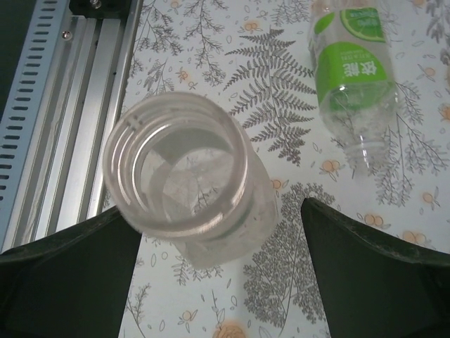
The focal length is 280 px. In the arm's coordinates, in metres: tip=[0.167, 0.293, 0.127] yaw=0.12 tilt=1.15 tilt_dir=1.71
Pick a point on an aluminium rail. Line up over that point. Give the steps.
Aluminium rail: at (57, 105)
Where the gripper would land: (230, 222)
Gap right in the picture ~ -0.191 m
Gap up in the picture ~ 0.127 m
Picture right, in the arm's axes = (cos(yaw), sin(yaw)) = (cos(0.12), sin(0.12)) = (0.993, 0.120)
Picture up, in the arm's axes = (-sin(yaw), cos(yaw)) = (-0.120, 0.993)
Move = gap right * picture right + gap up * picture up = -0.191 * (0.993, 0.120) + 0.127 * (-0.120, 0.993) = (-0.205, 0.103) m
New position = tip + move = (0.167, 0.293) + (-0.205, 0.103) = (-0.038, 0.396) m
Length of the move = sqrt((-0.205)**2 + 0.103**2) = 0.229 m
Lined up before the move (within 0.02 m)? 0.229 >= 0.02, so no
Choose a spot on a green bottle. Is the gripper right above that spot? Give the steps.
Green bottle: at (351, 70)
Where the gripper would land: (230, 222)
Gap right in the picture ~ 0.104 m
Gap up in the picture ~ 0.118 m
Picture right, in the arm's axes = (cos(yaw), sin(yaw)) = (cos(0.12), sin(0.12)) = (0.993, 0.120)
Picture up, in the arm's axes = (-sin(yaw), cos(yaw)) = (-0.120, 0.993)
Move = gap right * picture right + gap up * picture up = 0.104 * (0.993, 0.120) + 0.118 * (-0.120, 0.993) = (0.089, 0.130) m
New position = tip + move = (0.167, 0.293) + (0.089, 0.130) = (0.256, 0.423) m
Length of the move = sqrt(0.089**2 + 0.130**2) = 0.158 m
Lined up (within 0.02 m)? 0.158 >= 0.02, so no
